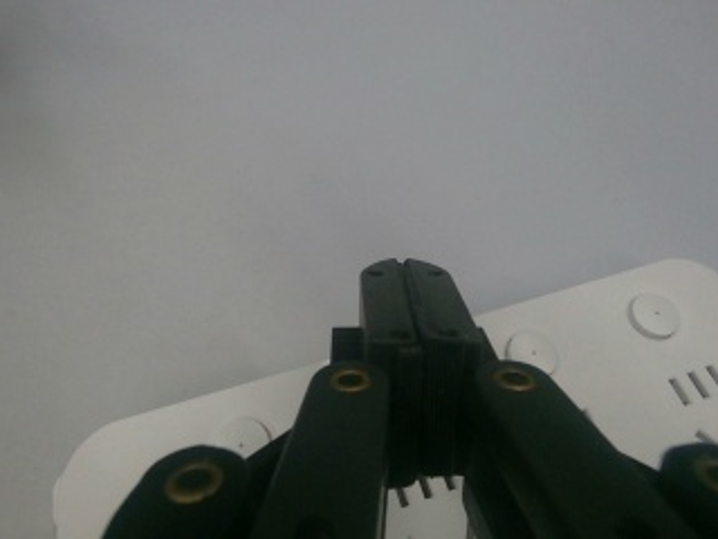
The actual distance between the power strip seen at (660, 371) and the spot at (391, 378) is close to 0.106 m.
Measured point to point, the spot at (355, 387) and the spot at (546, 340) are 0.093 m apart.
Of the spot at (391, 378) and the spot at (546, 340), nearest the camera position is the spot at (391, 378).
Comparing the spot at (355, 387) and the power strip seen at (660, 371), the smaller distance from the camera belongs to the spot at (355, 387).
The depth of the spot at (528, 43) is 0.266 m.
